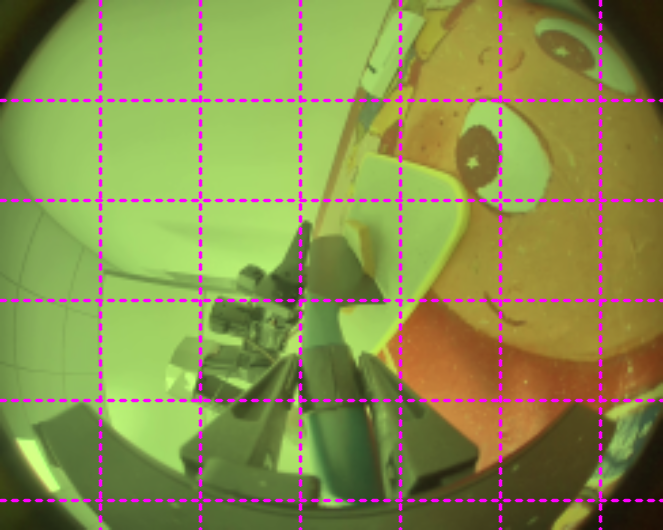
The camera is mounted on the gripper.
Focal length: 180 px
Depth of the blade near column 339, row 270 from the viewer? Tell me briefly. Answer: About 0.156 m.
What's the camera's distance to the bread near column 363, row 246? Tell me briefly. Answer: Looks like 0.165 m.
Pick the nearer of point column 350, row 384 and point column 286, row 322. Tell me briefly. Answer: Point column 350, row 384 is nearer.
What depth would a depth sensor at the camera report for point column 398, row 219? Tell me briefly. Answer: Close to 0.141 m.
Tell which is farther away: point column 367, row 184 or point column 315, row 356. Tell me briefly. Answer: Point column 367, row 184 is further.
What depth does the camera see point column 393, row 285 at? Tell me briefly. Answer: 0.143 m or so.
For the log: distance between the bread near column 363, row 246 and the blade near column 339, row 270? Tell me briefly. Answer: About 0.033 m, straight-line.
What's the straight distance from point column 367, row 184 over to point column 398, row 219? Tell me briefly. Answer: Estimated: 0.098 m.
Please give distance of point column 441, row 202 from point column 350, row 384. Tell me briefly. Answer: 0.109 m or so.
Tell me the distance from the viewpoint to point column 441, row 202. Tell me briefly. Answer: Roughly 0.094 m from the viewpoint.
